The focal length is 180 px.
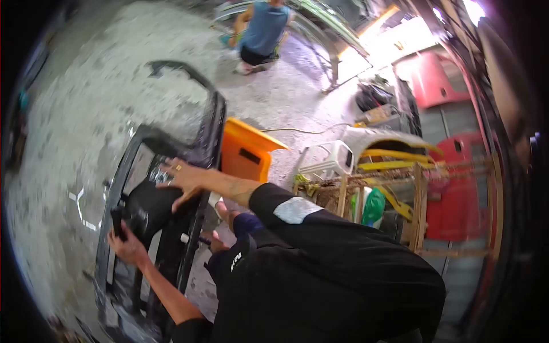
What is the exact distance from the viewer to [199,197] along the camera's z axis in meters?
0.525

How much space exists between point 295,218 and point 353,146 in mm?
1866

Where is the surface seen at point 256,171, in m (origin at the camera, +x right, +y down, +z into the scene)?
(-0.106, -0.044, 1.070)

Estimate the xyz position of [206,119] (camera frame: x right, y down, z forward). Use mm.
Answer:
(-241, -210, 569)

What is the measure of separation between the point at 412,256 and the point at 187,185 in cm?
50.6

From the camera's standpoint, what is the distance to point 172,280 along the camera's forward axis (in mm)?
439

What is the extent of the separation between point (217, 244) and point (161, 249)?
0.590 meters

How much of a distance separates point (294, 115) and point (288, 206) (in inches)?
69.38

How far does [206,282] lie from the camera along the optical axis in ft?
4.120

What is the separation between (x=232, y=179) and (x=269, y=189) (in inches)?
4.01

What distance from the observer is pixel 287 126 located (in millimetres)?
1769

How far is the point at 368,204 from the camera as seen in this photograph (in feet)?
4.310

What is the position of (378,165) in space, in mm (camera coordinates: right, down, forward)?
(1212, -145, 1777)

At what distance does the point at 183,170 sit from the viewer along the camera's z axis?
47.1 centimetres

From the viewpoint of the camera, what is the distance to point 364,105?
2533 mm

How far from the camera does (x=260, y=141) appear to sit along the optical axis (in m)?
0.922

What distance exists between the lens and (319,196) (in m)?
1.866
